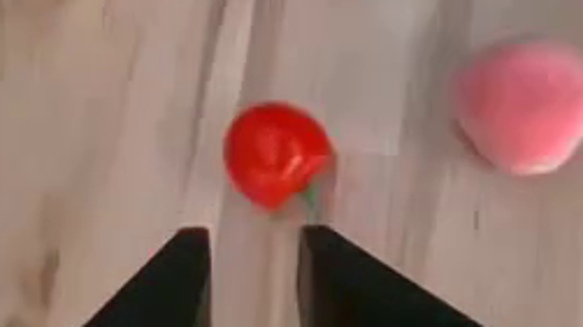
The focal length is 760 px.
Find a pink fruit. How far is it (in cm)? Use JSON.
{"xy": [530, 84], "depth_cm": 15.8}
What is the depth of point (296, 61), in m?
0.20
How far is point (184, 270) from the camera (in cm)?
8.8
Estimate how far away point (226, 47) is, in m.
0.21
